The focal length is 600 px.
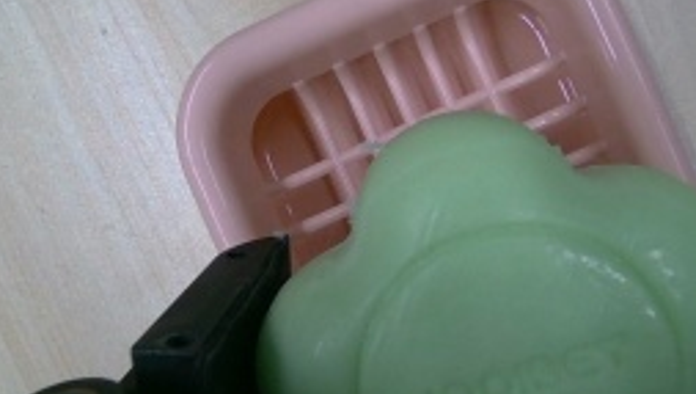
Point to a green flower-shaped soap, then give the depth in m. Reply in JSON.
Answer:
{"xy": [507, 356], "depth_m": 0.065}

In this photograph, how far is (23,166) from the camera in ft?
0.51

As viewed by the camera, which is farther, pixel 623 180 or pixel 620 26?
pixel 620 26

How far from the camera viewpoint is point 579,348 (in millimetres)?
64

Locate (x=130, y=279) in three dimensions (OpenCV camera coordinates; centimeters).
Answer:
(-5.2, 2.0, 15.1)

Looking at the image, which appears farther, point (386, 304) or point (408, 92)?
point (408, 92)

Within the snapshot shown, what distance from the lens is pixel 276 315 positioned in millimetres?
76

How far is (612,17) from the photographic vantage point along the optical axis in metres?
0.10

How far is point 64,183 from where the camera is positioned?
154 mm

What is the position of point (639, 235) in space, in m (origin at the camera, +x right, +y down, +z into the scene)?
(0.034, 0.004, 0.066)

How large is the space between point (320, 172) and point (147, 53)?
0.06 m

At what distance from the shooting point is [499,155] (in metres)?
0.07

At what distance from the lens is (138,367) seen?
6.8 centimetres

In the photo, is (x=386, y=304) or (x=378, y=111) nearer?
(x=386, y=304)

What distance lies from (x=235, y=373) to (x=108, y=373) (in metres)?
0.09

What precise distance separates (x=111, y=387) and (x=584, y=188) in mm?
59

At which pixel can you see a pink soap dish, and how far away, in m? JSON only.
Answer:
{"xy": [226, 108], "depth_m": 0.114}

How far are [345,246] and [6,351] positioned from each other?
0.400 ft

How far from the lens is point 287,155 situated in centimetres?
12.3
